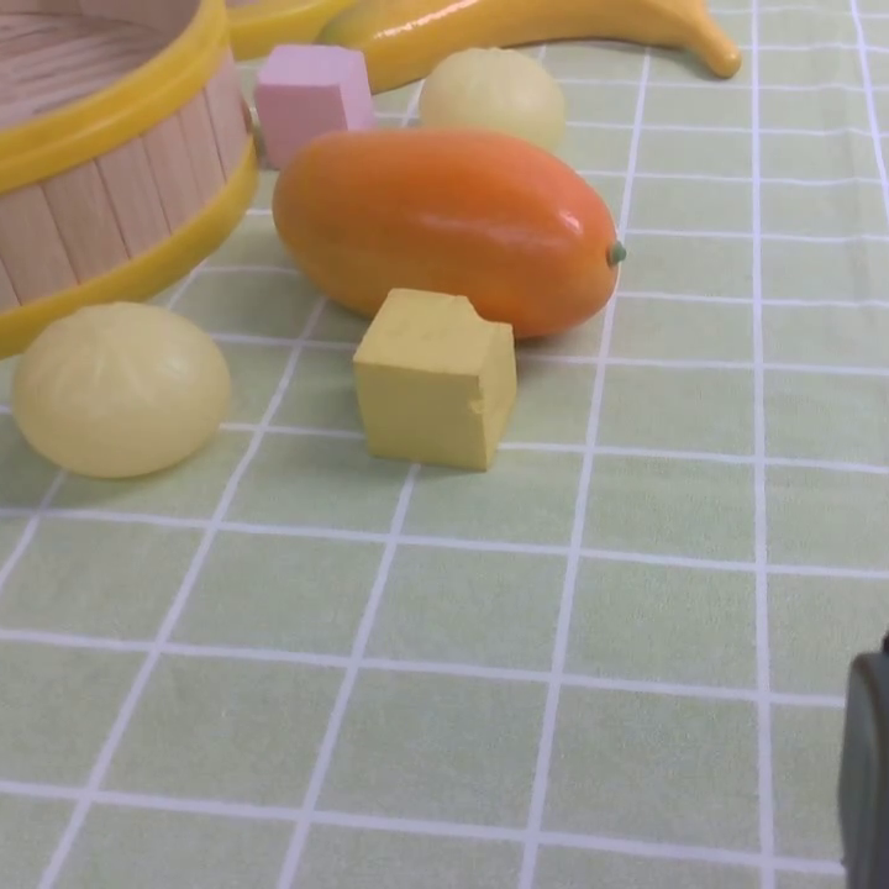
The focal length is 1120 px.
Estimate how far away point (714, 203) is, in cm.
41.4
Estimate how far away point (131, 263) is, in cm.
36.6
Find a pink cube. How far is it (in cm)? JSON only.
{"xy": [313, 84], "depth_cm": 41.3}
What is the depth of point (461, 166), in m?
0.33
